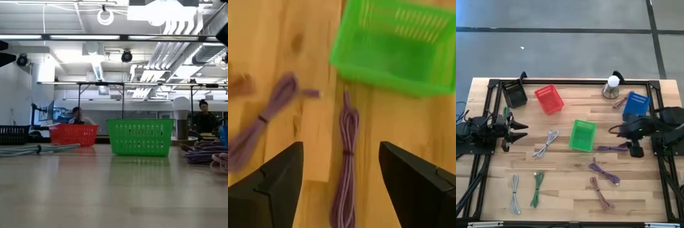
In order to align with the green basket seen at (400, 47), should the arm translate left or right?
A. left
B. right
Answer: B
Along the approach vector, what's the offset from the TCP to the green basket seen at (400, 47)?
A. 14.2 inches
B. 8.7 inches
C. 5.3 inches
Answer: B
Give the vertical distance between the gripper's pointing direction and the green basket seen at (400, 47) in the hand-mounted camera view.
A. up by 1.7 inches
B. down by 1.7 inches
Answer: A
